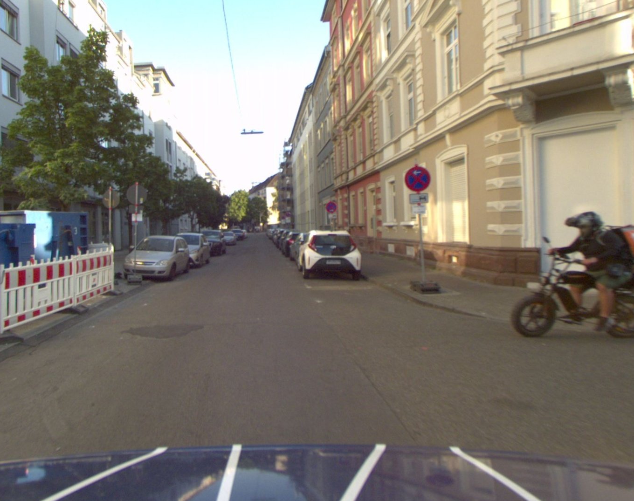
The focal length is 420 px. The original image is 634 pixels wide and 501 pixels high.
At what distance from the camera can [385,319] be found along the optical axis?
27.3ft

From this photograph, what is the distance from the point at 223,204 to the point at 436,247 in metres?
46.5

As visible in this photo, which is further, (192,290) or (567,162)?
(192,290)

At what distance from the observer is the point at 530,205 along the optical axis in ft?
34.0

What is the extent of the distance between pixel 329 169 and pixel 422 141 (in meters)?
20.5

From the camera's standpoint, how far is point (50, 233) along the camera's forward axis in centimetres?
975

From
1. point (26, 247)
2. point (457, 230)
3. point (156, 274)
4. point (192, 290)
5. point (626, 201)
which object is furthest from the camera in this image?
point (457, 230)

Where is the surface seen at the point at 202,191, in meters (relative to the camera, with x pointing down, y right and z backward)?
(-6.24, -12.43, -43.62)

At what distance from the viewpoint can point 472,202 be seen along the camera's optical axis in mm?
12130

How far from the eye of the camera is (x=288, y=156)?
7721 cm

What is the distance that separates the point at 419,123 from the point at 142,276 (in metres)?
10.5

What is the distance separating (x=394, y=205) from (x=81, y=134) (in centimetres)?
1335

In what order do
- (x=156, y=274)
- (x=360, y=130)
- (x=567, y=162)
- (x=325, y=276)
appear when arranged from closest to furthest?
(x=567, y=162) < (x=156, y=274) < (x=325, y=276) < (x=360, y=130)

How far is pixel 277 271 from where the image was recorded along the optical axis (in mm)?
16784

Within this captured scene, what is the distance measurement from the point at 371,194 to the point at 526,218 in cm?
1332

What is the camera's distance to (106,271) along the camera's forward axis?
9453mm

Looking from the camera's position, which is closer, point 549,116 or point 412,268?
point 549,116

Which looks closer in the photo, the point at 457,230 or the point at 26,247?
the point at 26,247

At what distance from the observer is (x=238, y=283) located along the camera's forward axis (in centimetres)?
1286

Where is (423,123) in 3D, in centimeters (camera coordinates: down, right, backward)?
(-426, 339, -1497)

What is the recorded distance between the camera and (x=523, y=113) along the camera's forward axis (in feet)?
31.5

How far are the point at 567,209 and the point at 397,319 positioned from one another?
4736mm

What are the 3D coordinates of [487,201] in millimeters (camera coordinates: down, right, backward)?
(-1229, 4031, -11375)
